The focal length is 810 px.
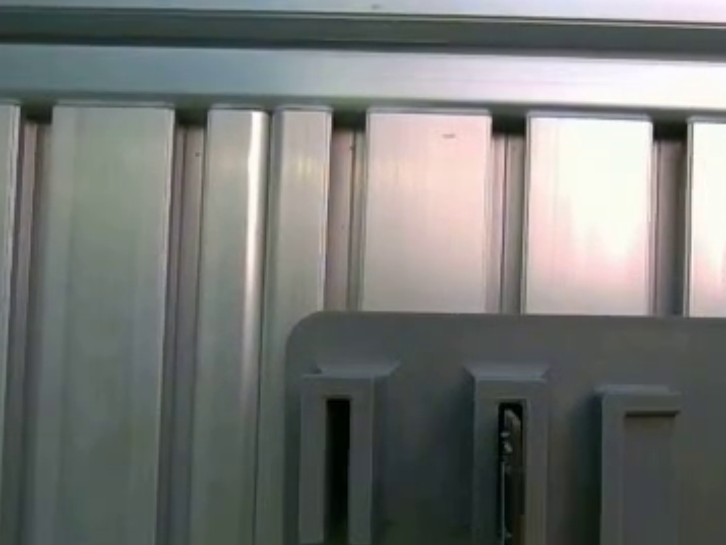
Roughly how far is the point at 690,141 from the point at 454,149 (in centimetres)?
5.8

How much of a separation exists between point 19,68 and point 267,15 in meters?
0.06

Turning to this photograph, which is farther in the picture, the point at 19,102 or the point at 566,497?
the point at 19,102

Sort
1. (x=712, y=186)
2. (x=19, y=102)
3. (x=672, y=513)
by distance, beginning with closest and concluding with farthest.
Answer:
(x=672, y=513) < (x=712, y=186) < (x=19, y=102)

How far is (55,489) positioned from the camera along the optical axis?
201 mm

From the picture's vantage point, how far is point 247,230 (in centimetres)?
20.3

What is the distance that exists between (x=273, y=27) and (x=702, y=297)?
0.12 m

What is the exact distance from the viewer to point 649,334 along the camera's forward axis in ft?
0.60

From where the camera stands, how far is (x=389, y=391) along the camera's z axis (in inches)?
7.39

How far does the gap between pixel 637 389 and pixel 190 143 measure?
0.407 feet

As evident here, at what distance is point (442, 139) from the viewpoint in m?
0.20

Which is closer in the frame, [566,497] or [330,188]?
[566,497]

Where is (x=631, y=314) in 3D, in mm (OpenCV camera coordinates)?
(64, 10, 188)

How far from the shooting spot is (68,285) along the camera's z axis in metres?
0.21

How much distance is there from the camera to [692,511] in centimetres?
17.7

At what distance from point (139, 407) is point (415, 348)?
0.228 feet

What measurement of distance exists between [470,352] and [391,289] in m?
0.03

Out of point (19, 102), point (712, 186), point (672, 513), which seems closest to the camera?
point (672, 513)

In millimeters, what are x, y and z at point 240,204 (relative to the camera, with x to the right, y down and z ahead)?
(-29, -16, 204)

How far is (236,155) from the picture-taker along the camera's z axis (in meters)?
0.20

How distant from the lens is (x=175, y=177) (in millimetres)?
207

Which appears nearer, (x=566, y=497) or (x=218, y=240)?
(x=566, y=497)

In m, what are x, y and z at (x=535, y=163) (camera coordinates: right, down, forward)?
(0.042, -0.026, 0.195)
